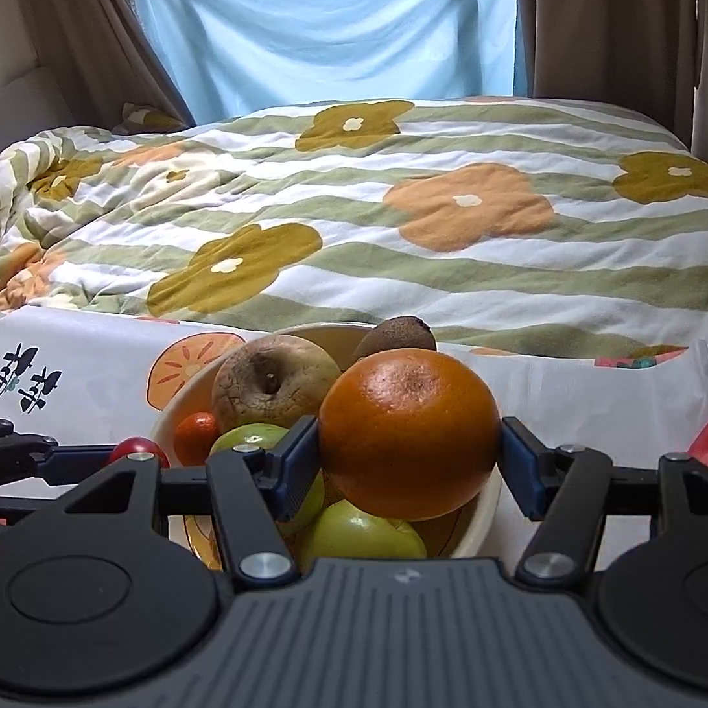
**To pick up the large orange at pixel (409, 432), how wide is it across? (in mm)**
Somewhere near 49 mm.

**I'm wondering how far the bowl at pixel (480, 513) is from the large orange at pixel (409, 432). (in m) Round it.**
0.11 m

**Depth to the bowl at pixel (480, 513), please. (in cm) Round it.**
Estimated at 20 cm.

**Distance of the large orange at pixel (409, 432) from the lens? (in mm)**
That's 118 mm.

